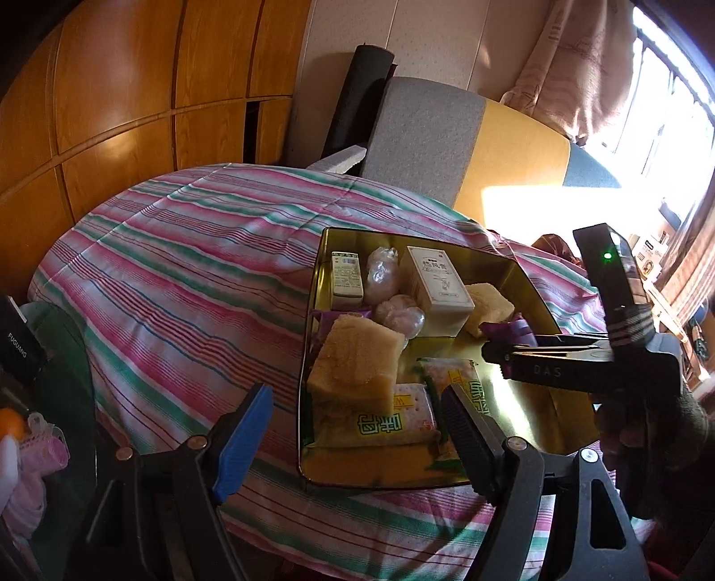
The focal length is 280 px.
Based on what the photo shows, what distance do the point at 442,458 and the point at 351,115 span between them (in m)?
1.164

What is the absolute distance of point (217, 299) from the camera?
0.274 meters

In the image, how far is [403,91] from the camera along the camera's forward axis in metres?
0.772

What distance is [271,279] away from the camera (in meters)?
0.308

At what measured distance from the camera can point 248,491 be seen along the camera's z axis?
15.4 centimetres

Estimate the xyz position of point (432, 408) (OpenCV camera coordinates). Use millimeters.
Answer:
(61, 76, 203)

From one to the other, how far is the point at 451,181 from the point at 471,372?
889mm

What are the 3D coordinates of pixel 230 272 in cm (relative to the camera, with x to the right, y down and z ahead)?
(-15.2, -4.9, 30.8)

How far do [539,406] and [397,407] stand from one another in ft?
0.599

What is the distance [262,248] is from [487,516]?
1.288 feet

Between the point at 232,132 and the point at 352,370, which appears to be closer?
the point at 352,370

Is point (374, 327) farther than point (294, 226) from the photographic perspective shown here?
No

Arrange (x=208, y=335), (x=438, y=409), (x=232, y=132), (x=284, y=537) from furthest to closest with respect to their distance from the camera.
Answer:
(x=232, y=132) → (x=208, y=335) → (x=438, y=409) → (x=284, y=537)

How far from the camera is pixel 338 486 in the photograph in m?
0.127

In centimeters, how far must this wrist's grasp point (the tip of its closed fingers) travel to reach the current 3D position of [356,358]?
5.1

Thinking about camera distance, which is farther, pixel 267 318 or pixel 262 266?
pixel 262 266

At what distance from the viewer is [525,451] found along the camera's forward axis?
0.212 ft

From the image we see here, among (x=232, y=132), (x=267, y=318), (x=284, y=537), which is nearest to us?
(x=284, y=537)

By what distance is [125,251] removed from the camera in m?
0.298

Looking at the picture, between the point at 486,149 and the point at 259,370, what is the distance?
3.347ft

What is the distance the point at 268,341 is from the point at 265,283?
8.4 centimetres

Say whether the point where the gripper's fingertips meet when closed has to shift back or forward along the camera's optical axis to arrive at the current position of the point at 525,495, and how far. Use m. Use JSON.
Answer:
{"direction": "back", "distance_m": 0.082}

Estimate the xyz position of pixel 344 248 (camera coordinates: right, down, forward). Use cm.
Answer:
(-1.4, -7.9, 33.4)

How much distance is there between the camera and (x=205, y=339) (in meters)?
0.235

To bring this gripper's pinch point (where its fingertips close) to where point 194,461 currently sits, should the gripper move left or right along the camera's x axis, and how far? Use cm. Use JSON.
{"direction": "left", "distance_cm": 4.7}

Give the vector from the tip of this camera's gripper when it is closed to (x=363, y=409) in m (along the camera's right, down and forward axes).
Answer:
(0.005, 0.032, 0.050)

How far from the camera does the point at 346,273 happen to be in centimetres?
28.9
